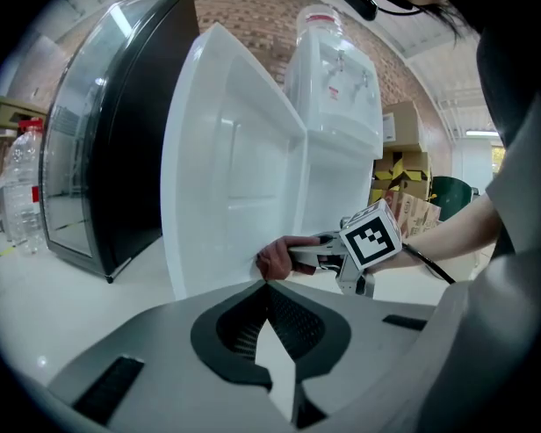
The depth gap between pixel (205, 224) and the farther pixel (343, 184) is 35.2 centimeters.
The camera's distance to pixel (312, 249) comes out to 21.5 centimeters.
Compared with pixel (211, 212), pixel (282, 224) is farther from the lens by 18.5 centimeters.
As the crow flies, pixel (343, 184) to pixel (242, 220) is 46.6 centimeters.
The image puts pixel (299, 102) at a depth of 30.2 centimeters.
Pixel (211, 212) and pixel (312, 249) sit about 16.7 centimeters from each other.
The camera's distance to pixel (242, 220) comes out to 20.2 centimeters.
